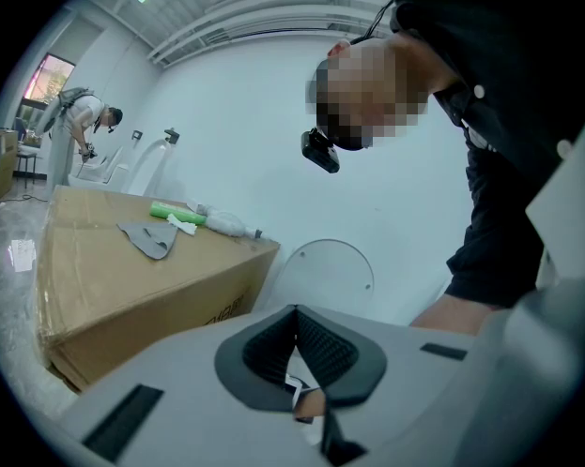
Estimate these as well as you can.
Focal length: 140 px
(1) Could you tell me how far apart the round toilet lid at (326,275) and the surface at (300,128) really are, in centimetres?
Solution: 80.3 cm
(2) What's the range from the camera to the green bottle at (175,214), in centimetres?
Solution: 42.7 cm
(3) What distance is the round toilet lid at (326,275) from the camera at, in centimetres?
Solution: 48.5 cm
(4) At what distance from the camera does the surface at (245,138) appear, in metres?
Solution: 0.796 m
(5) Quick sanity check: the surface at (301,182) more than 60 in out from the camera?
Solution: no
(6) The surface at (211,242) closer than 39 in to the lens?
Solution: yes
